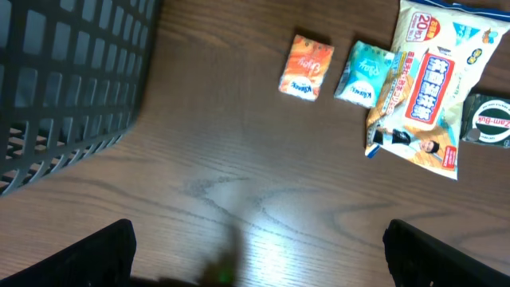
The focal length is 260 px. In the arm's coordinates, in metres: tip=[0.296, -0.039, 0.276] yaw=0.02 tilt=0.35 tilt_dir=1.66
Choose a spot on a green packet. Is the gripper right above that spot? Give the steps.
Green packet: at (486, 115)
Going straight down, the gripper lands at: (261, 146)
Gap right in the image ≈ 0.295 m
Gap up in the image ≈ 0.048 m
Image right, in the arm's axes = (cos(yaw), sin(yaw)) = (cos(0.02), sin(0.02)) = (1.000, 0.020)
Image up, in the arm's axes = (-sin(yaw), cos(yaw)) = (-0.020, 1.000)
Move = gap right * image right + gap up * image up = 0.295 * (1.000, 0.020) + 0.048 * (-0.020, 1.000) = (0.294, 0.054) m
Goal = tip + move = (0.296, -0.039) + (0.294, 0.054) = (0.590, 0.015) m
Distance to move = sqrt(0.294^2 + 0.054^2) = 0.299 m
Lined up (within 0.02 m)? 0.299 >= 0.02, so no
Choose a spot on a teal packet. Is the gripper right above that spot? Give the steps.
Teal packet: at (370, 60)
Going straight down, the gripper lands at: (261, 146)
Gap right in the image ≈ 0.137 m
Gap up in the image ≈ 0.116 m
Image right, in the arm's axes = (cos(yaw), sin(yaw)) = (cos(0.02), sin(0.02)) = (1.000, 0.020)
Image up, in the arm's axes = (-sin(yaw), cos(yaw)) = (-0.020, 1.000)
Move = gap right * image right + gap up * image up = 0.137 * (1.000, 0.020) + 0.116 * (-0.020, 1.000) = (0.135, 0.119) m
Goal = tip + move = (0.296, -0.039) + (0.135, 0.119) = (0.431, 0.080) m
Distance to move = sqrt(0.135^2 + 0.119^2) = 0.180 m
Lined up (within 0.02 m)? 0.180 >= 0.02, so no
